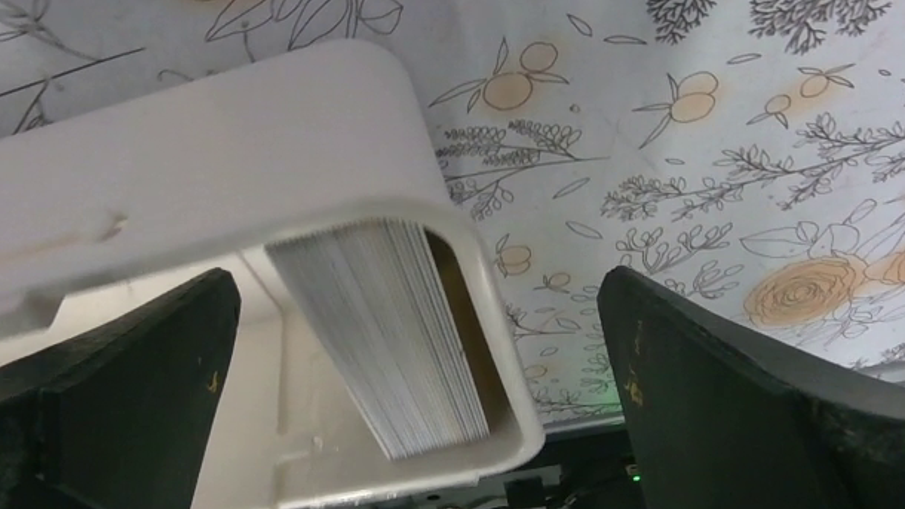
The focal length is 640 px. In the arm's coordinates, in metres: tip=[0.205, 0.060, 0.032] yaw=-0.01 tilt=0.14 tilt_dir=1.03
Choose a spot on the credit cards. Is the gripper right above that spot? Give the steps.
Credit cards: pixel (380, 330)
Spot straight below the gripper: (417, 282)
Error right in the picture ≈ -0.009 m
Error up in the picture ≈ 0.018 m, after correcting for the viewing angle (in raw pixels, the point is below the landing spot)
Picture right, in the arm's axes = (cos(yaw), sin(yaw)) = (cos(-0.01), sin(-0.01)) = (1.000, -0.010)
Picture up, in the arm's axes = (-sin(yaw), cos(yaw)) = (0.010, 1.000)
Move = error right * picture right + error up * picture up = -0.009 * (1.000, -0.010) + 0.018 * (0.010, 1.000) = (-0.009, 0.018) m
Goal = tip + move = (0.205, 0.060) + (-0.009, 0.018) = (0.196, 0.078) m
Distance to move = sqrt((-0.009)^2 + 0.018^2) = 0.02012 m
Lined up (within 0.02 m)? 0.02012 >= 0.02, so no
